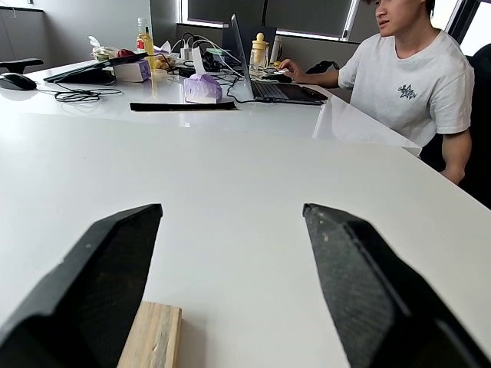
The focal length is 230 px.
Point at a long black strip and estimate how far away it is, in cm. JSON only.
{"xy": [182, 106], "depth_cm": 59.6}
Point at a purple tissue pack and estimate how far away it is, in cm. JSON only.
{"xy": [202, 88], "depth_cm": 63.3}
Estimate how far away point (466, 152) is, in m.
0.733
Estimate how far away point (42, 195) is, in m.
0.260
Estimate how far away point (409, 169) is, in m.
0.384
